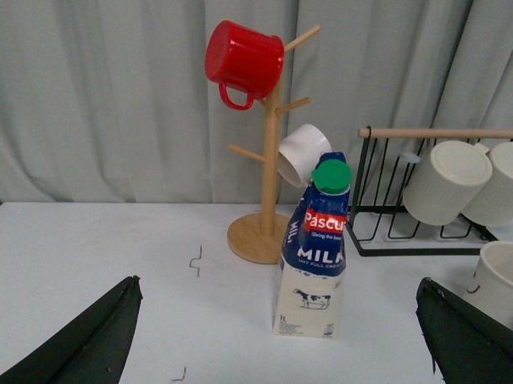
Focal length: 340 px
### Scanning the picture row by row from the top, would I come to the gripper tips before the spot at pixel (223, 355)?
Yes.

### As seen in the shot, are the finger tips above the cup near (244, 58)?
No.

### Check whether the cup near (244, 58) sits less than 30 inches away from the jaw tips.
Yes.

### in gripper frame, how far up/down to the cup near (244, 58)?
Up 1.1 inches.

